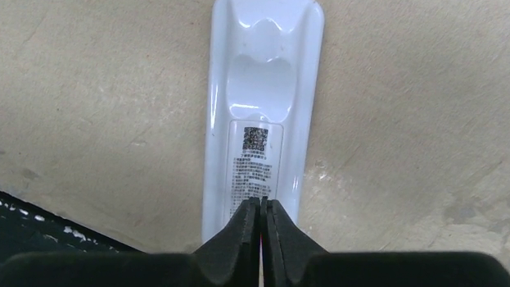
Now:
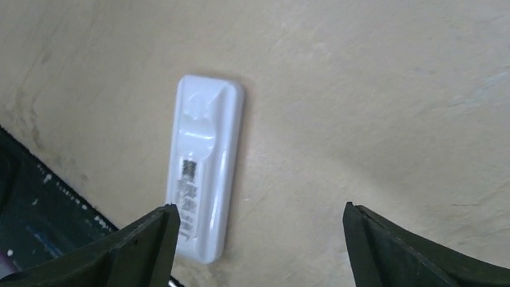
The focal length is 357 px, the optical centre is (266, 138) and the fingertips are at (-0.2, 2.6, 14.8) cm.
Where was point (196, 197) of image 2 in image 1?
[270, 178]
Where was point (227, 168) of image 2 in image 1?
[309, 128]
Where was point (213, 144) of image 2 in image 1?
[292, 100]
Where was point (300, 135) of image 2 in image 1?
[404, 71]
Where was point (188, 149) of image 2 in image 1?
[252, 111]
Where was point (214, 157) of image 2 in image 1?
[292, 118]
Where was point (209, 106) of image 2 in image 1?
[290, 38]
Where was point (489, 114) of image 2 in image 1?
out of view
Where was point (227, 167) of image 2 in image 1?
[309, 127]
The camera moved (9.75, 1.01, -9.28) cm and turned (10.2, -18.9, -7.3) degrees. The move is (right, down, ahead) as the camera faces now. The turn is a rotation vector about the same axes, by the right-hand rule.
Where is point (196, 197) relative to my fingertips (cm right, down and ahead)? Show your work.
Match in image 1: (270, 178)
Lens distortion: small
With the camera's turn undone = (270, 178) rotated by (-10.2, 18.9, 7.3) degrees = (385, 258)
Parallax in x = 385 − 196 = 189 px
Pixels from centre = 385 − 266 = 119 px
Depth = (focal length × move right − pixels from centre × move ahead) ÷ parallax = (357 × 9.75 − 119 × (-9.28)) ÷ 189 = (3480.75 − (-1104.32)) ÷ 189 = 4585.07 ÷ 189 = 24.3 cm
Right of the camera = (x − centre x) × depth ÷ focal length = (196 − 266) × 24.3 ÷ 357 = -4.8 cm
Down from the camera = (y − centre y) × depth ÷ focal length = (197 − 138) × 24.3 ÷ 357 = 4.0 cm
From the fingertips = (right, down, depth) − fingertips = (-4.8, 4.0, 24.3) − (-0.2, 2.6, 14.8) = (-4.6, 1.4, 9.5) cm
Is that point where the fingertips would close? no
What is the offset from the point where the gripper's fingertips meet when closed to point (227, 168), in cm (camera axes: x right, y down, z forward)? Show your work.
Match in image 1: (309, 128)
Lens distortion: small
With the camera's turn undone = (309, 128) rotated by (-10.2, 18.9, 7.3) degrees = (437, 209)
Parallax in x = 437 − 227 = 210 px
Pixels from centre = 437 − 266 = 171 px
Depth = (focal length × move right − pixels from centre × move ahead) ÷ parallax = (357 × 9.75 − 171 × (-9.28)) ÷ 210 = (3480.75 − (-1586.88)) ÷ 210 = 5067.63 ÷ 210 = 24.1 cm
Right of the camera = (x − centre x) × depth ÷ focal length = (227 − 266) × 24.1 ÷ 357 = -2.6 cm
Down from the camera = (y − centre y) × depth ÷ focal length = (168 − 138) × 24.1 ÷ 357 = 2.0 cm
From the fingertips = (right, down, depth) − fingertips = (-2.6, 2.0, 24.1) − (-0.2, 2.6, 14.8) = (-2.4, -0.6, 9.3) cm
Is that point where the fingertips would close? no
